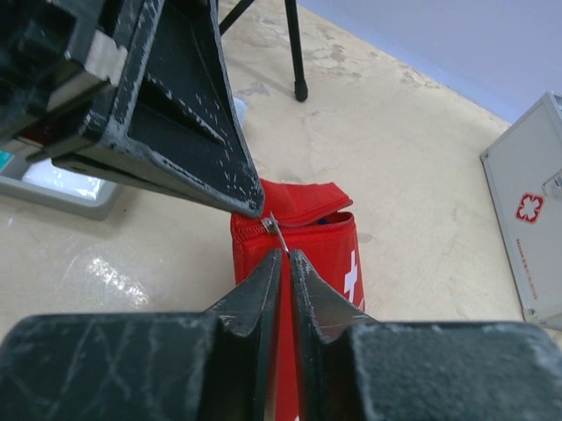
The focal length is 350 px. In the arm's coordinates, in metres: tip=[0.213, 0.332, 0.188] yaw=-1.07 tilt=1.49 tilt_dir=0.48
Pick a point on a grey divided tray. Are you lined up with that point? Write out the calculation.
Grey divided tray: at (97, 210)
Going straight down, the gripper lands at: (242, 353)
Gap right in the image: about -0.140 m
Gap up in the image: about 0.107 m
Image right, in the arm's axes = (cos(yaw), sin(yaw)) = (cos(-1.07), sin(-1.07)) = (0.480, -0.877)
Image up, in the arm's axes = (-sin(yaw), cos(yaw)) = (0.877, 0.480)
Move = gap right * image right + gap up * image up = -0.140 * (0.480, -0.877) + 0.107 * (0.877, 0.480) = (0.027, 0.174) m
Goal = tip + move = (0.213, 0.332) + (0.027, 0.174) = (0.240, 0.506) m
Distance to move = sqrt(0.027^2 + 0.174^2) = 0.176 m
Lined up (within 0.02 m)? 0.176 >= 0.02, so no
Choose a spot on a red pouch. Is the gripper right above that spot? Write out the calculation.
Red pouch: at (313, 224)
Going straight down, the gripper lands at: (242, 353)
Gap right in the image: about 0.019 m
Gap up in the image: about 0.030 m
Image right, in the arm's axes = (cos(yaw), sin(yaw)) = (cos(-1.07), sin(-1.07)) = (0.480, -0.877)
Image up, in the arm's axes = (-sin(yaw), cos(yaw)) = (0.877, 0.480)
Move = gap right * image right + gap up * image up = 0.019 * (0.480, -0.877) + 0.030 * (0.877, 0.480) = (0.035, -0.002) m
Goal = tip + move = (0.213, 0.332) + (0.035, -0.002) = (0.248, 0.330) m
Distance to move = sqrt(0.035^2 + (-0.002)^2) = 0.035 m
Lined up (within 0.02 m)? 0.035 >= 0.02, so no
